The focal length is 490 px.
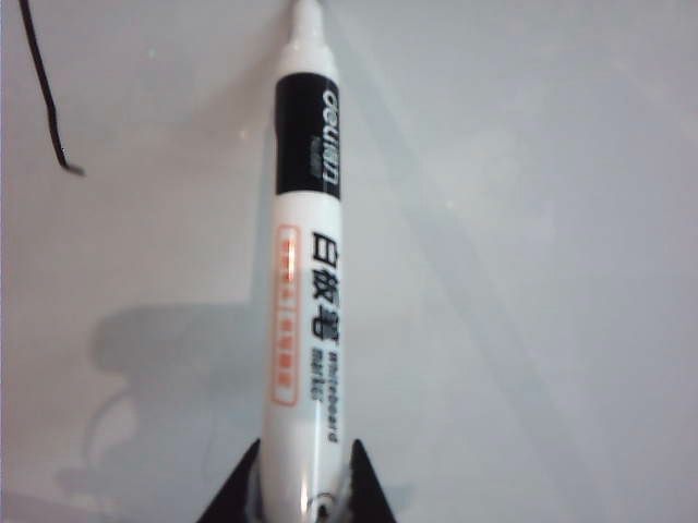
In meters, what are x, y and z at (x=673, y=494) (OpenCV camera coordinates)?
(0.144, 0.106, 0.224)

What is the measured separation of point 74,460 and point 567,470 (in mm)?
258

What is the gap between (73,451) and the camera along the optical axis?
0.271m

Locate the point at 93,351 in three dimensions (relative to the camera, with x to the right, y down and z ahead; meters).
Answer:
(-0.121, 0.042, 0.231)

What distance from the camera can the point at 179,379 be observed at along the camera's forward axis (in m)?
0.228

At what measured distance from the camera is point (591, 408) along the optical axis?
0.220m

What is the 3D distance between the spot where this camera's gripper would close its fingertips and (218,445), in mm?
171

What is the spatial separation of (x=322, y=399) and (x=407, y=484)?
18.1 centimetres

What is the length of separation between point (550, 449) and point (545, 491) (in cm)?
2.4

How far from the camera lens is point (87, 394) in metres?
0.243

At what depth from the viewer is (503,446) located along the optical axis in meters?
0.229

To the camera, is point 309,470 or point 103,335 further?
point 103,335

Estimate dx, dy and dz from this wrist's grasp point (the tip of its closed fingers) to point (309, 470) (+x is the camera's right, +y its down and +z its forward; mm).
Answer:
(1, -1, -11)

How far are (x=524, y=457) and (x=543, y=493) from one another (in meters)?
0.022

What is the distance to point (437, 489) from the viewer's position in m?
0.245

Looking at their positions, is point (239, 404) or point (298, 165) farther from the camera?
point (239, 404)

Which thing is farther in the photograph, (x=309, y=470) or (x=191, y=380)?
(x=191, y=380)

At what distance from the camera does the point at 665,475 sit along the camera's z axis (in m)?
0.223

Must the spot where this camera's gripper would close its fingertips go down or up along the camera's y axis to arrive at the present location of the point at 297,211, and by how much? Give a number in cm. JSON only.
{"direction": "up", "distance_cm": 4.7}

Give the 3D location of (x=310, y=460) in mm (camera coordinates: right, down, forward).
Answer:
(-8, 34, 85)

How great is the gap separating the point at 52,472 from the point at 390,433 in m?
0.204

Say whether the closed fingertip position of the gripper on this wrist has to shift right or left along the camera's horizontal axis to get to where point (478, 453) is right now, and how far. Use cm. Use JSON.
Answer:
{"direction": "right", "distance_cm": 6.6}

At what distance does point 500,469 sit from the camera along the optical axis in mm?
233

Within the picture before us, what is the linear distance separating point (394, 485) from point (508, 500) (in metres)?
0.055

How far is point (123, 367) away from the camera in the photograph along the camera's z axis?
232mm
